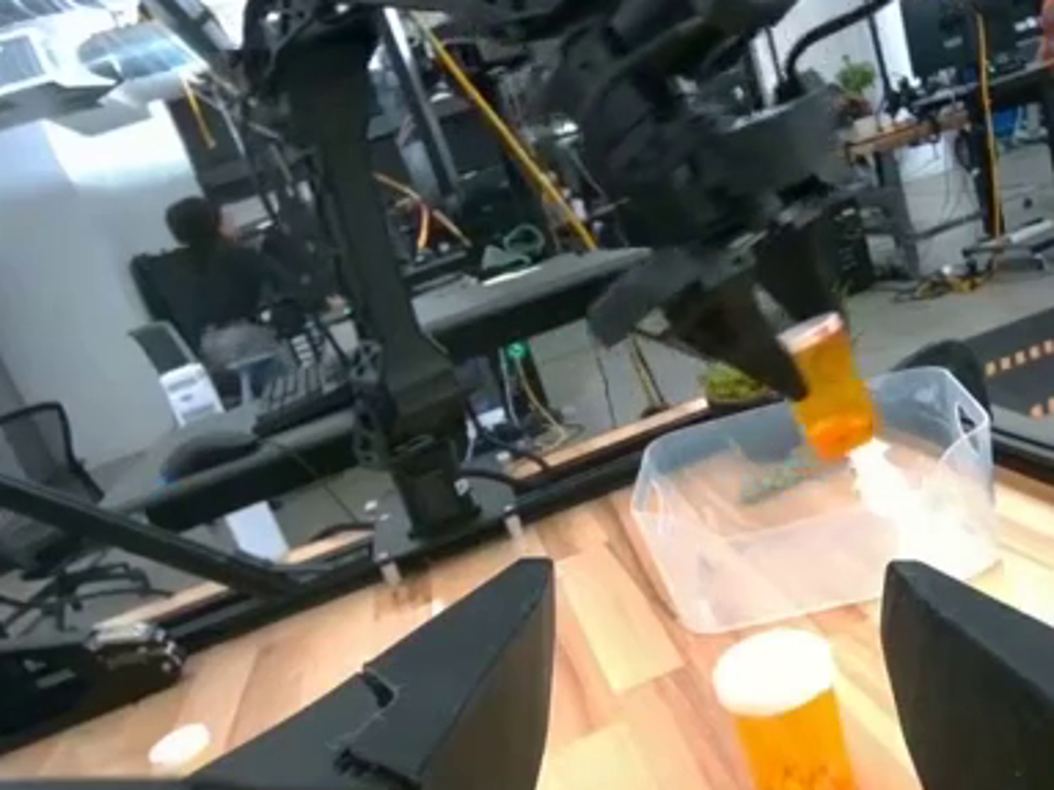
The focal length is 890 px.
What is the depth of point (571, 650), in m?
0.537
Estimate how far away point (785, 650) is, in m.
0.355
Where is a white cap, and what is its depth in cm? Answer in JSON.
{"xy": [777, 670], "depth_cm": 34.3}
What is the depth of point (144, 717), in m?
0.635
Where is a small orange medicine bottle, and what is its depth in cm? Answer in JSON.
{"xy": [837, 417], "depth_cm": 45.6}
